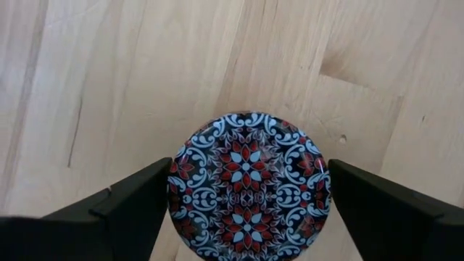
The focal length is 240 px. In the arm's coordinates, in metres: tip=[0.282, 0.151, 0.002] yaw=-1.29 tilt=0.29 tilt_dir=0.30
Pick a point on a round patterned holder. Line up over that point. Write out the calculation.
Round patterned holder: at (249, 185)
Spot straight below the gripper: (253, 170)
Error right in the image ≈ -0.004 m
Error up in the image ≈ 0.001 m
Image right, in the arm's axes = (cos(yaw), sin(yaw)) = (cos(-1.29), sin(-1.29)) = (0.277, -0.961)
Image up, in the arm's axes = (-sin(yaw), cos(yaw)) = (0.961, 0.277)
Move = error right × image right + error up × image up = -0.004 × (0.277, -0.961) + 0.001 × (0.961, 0.277) = (0.000, 0.004) m
Goal = tip + move = (0.282, 0.151) + (0.000, 0.004) = (0.282, 0.155) m
Length of the move = √(0.000² + 0.004²) = 0.004 m
Already lined up (within 0.02 m)? 0.004 < 0.02, so yes
